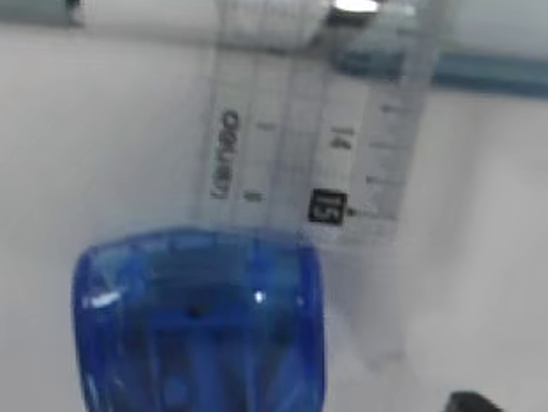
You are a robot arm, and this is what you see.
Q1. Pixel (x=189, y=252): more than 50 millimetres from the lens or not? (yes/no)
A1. yes

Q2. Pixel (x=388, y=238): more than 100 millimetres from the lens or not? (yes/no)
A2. yes

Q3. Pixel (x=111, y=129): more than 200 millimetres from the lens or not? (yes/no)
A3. no

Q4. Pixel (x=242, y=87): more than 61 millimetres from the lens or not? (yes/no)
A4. yes

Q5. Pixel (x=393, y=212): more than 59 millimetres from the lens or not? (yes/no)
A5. yes

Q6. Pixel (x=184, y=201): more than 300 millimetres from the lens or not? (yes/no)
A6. no

